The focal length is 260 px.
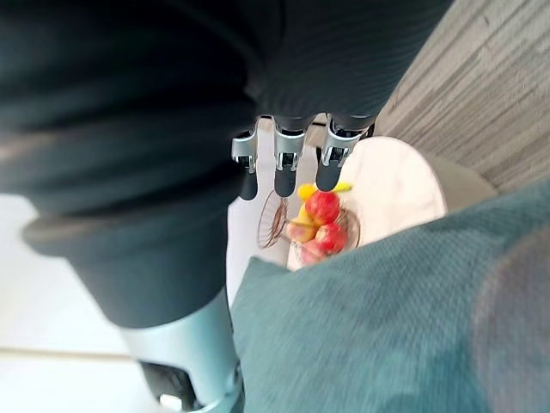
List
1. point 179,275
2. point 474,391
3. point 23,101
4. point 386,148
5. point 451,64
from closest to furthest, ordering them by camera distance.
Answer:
point 23,101 < point 179,275 < point 474,391 < point 386,148 < point 451,64

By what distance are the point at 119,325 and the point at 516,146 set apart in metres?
0.759

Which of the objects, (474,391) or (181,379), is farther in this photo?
(474,391)

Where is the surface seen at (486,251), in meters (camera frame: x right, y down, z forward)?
(0.110, 0.018, 0.131)

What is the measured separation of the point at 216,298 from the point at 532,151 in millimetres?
720

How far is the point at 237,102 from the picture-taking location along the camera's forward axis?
0.055 metres

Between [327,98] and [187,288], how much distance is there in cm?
6.9

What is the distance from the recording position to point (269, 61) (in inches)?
2.43

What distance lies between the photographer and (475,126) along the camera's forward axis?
0.636 metres

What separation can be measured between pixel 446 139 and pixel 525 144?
19.2 centimetres

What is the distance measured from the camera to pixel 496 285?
119mm

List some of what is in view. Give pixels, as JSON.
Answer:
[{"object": "blue cloth", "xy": [378, 319]}]

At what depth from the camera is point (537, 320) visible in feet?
0.329

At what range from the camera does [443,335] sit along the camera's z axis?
129 millimetres

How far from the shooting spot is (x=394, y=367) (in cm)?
13.9

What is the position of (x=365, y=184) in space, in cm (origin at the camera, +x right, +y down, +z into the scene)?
(21.6, -7.1, 57.8)

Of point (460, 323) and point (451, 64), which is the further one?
point (451, 64)

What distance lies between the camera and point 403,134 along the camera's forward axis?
2.809 ft
